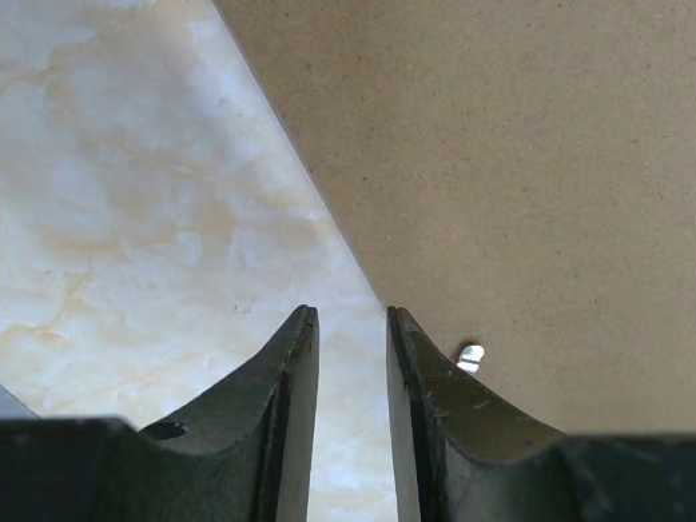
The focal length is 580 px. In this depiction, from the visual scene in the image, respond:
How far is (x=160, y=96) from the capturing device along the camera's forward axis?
0.505 ft

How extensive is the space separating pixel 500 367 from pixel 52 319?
0.159 meters

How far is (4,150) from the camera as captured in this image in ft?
0.535

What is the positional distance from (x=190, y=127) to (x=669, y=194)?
141 mm

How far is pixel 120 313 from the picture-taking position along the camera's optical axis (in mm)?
198

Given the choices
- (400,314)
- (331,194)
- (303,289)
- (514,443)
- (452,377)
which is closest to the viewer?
(514,443)

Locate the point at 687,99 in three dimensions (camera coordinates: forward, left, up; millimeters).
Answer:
(153, -91, 44)

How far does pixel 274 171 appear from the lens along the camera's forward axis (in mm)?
167

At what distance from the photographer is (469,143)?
0.527 feet

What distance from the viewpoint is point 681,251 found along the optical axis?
18.1cm

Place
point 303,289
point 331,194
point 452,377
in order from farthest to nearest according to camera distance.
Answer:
point 303,289
point 331,194
point 452,377

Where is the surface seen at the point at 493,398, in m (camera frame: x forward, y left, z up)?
(0.087, -0.022, -0.021)

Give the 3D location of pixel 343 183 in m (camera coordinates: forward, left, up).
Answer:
(0.169, 0.001, 0.023)

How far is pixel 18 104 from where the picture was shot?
155 millimetres

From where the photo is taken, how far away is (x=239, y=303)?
19.5cm

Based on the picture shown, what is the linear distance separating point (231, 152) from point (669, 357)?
0.559ft

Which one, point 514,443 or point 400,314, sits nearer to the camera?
point 514,443

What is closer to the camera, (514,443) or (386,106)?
(514,443)

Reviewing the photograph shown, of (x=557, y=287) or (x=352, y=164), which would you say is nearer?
(x=352, y=164)

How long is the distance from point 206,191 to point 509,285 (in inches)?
3.97

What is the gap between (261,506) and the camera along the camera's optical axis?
0.234 feet

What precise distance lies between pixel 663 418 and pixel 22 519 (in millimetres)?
249

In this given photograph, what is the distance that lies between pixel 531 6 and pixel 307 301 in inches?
4.36
